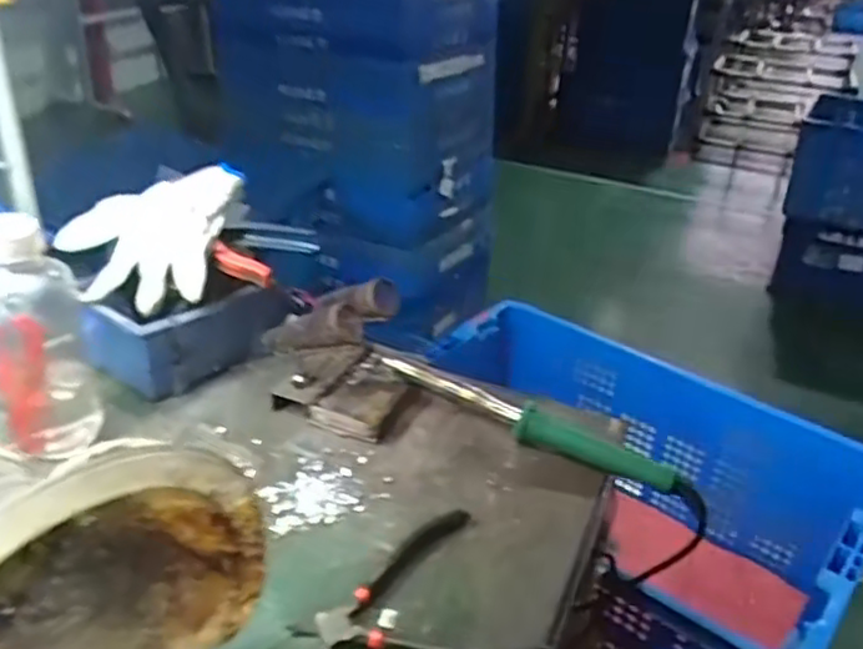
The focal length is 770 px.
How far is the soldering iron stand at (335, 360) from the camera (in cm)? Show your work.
Endpoints: (371, 279), (371, 442)
Physical span ≈ 13.5 cm
Span in pixels = 442 - 279 = 163 px
Distance from the camera = focal length * physical span / span in pixels = 770 * 13.5 / 163 = 63.8 cm
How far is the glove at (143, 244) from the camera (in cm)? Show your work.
Endpoints: (52, 244), (244, 185)
Physical span ≈ 17.5 cm
Span in pixels = sqrt((244 - 52)^2 + (244 - 185)^2) = 201 px
Distance from the camera = focal length * physical span / span in pixels = 770 * 17.5 / 201 = 67.0 cm
